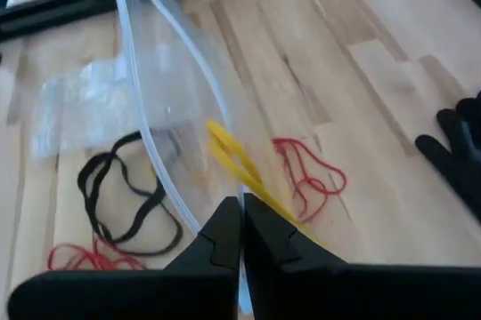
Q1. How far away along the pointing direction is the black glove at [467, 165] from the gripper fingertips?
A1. 15.3 cm

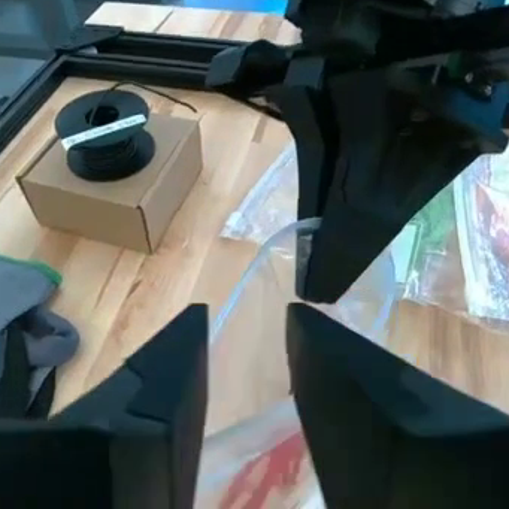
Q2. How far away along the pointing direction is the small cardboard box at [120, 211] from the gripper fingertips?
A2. 23.1 cm

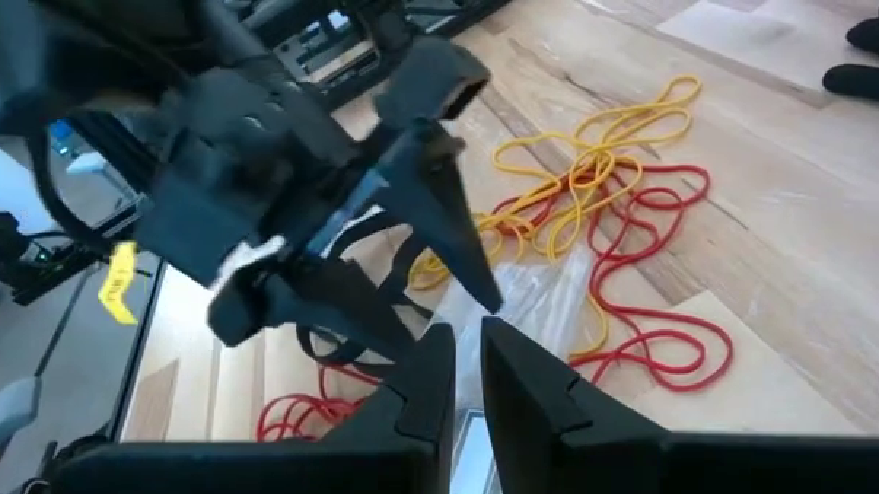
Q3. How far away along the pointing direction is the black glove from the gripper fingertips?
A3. 18.3 cm

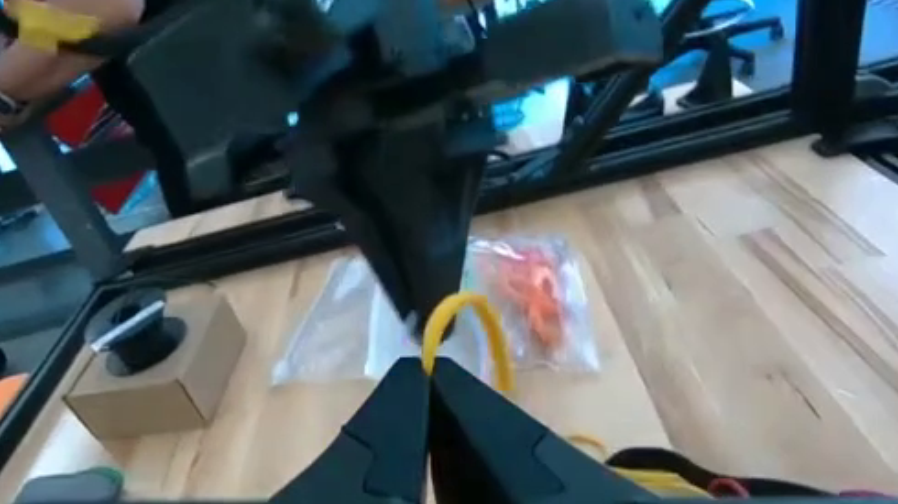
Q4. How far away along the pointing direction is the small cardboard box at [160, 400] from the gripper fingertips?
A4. 28.7 cm

